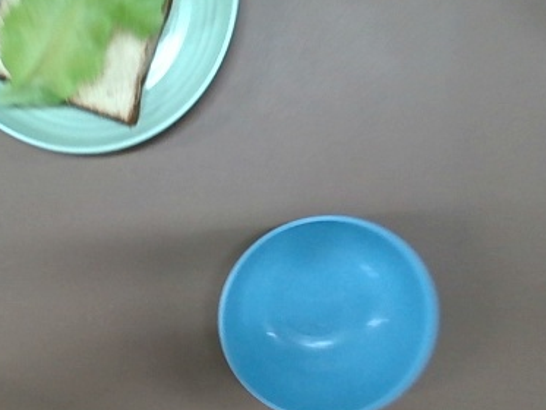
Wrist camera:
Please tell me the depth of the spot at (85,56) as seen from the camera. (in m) 0.355 m
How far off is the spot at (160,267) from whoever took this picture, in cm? 39.7 cm
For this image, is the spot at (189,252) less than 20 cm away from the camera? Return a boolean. False
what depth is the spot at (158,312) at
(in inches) 15.8 in
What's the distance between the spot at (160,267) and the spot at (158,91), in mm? 120 mm
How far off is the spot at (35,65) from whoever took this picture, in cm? 34.8 cm
